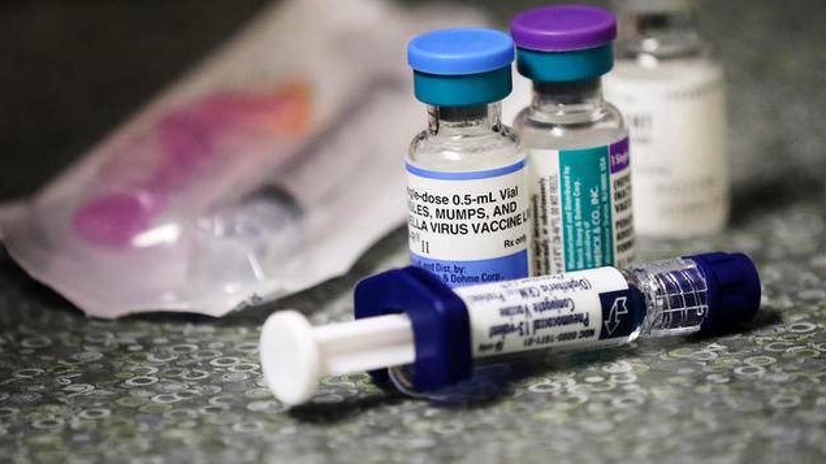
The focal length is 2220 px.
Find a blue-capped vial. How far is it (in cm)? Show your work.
Location: (466, 163)
Opposite edges: (458, 27), (474, 282)
Size in pixels = √((474 - 458)² + (282 - 27)²) = 256 px
Real size ≈ 3.6 cm
Distance = focal length × real size / size in pixels = 2220 × 3.6 / 256 = 31.2 cm
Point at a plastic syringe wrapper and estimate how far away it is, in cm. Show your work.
Location: (237, 165)
Opposite edges: (50, 286), (479, 13)
Size in pixels = √((479 - 50)² + (286 - 13)²) = 508 px
Real size ≈ 8.6 cm
Distance = focal length × real size / size in pixels = 2220 × 8.6 / 508 = 37.6 cm
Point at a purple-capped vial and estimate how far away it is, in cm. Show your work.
Location: (574, 141)
Opposite edges: (561, 5), (587, 268)
Size in pixels = √((587 - 561)² + (268 - 5)²) = 264 px
Real size ≈ 3.9 cm
Distance = focal length × real size / size in pixels = 2220 × 3.9 / 264 = 32.8 cm
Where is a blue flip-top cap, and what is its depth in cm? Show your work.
Location: (462, 65)
Opposite edges: (411, 68), (511, 64)
Size in pixels = √((511 - 411)² + (68 - 64)²) = 100 px
Real size ≈ 1.4 cm
Distance = focal length × real size / size in pixels = 2220 × 1.4 / 100 = 31.1 cm
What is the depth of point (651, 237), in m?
0.360
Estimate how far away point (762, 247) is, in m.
0.354
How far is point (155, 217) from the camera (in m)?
0.363
